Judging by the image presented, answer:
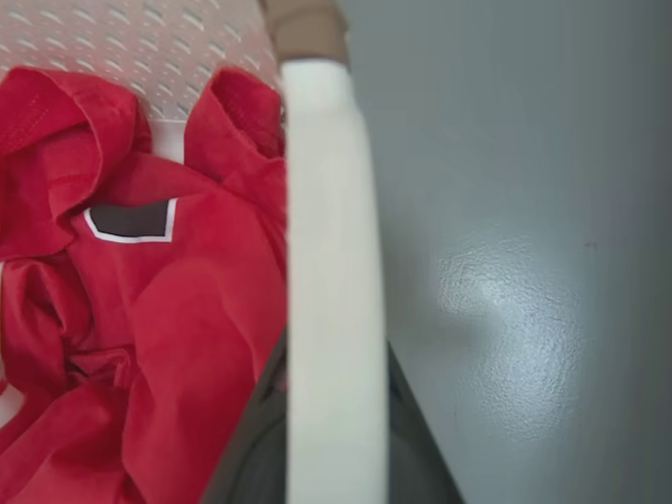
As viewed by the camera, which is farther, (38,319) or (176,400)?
(38,319)

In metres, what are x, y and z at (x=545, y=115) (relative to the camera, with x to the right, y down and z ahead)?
(0.087, -0.056, 0.208)

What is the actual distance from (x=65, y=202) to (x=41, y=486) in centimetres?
10.2

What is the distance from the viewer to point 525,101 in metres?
0.210

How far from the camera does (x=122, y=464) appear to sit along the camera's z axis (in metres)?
0.145

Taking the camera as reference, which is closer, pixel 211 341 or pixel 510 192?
pixel 211 341

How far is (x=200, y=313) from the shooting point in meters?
0.151

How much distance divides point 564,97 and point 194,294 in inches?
6.63

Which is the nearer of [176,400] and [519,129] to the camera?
[176,400]

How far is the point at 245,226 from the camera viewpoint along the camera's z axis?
0.160 m

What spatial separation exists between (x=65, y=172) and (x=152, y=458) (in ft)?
0.384

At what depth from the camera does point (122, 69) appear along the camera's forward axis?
17.4cm

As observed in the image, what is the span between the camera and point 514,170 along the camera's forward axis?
210 mm

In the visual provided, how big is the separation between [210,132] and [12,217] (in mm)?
93

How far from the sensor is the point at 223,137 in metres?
0.163

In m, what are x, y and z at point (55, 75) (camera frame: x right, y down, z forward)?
(-0.097, -0.061, 0.165)

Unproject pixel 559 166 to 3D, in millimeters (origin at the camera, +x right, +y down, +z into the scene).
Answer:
(92, -35, 207)

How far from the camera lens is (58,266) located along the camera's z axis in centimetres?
19.5

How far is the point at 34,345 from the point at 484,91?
213mm

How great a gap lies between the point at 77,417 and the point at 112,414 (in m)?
0.012

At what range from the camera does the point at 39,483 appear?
14.0 centimetres
